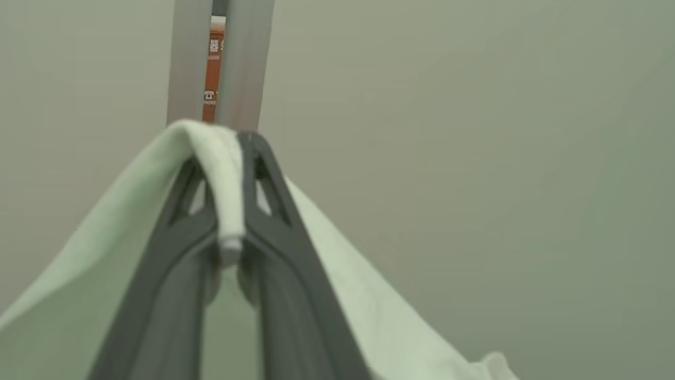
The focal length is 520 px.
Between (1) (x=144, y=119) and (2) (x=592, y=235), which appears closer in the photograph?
(1) (x=144, y=119)

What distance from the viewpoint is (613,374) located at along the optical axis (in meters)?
0.815

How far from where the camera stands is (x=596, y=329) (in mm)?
759

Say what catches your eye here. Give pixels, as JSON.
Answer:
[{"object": "garment", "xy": [384, 329]}]

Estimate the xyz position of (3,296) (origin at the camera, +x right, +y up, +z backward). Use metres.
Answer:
(-0.265, -0.090, -0.384)

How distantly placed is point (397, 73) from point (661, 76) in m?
0.342

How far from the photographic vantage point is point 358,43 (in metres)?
0.452

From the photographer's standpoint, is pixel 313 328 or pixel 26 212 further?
pixel 26 212

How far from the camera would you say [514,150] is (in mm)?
580

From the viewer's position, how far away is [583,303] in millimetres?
728

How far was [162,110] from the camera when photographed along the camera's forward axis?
1.286 feet

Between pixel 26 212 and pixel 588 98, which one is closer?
pixel 26 212

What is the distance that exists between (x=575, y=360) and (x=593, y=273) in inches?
4.91

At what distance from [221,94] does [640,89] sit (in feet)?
1.554

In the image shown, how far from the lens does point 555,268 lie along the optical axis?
67.7 centimetres

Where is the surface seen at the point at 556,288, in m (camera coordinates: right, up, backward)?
(0.246, -0.111, -0.692)

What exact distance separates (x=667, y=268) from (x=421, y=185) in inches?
16.80

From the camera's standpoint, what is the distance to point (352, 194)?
0.507 metres
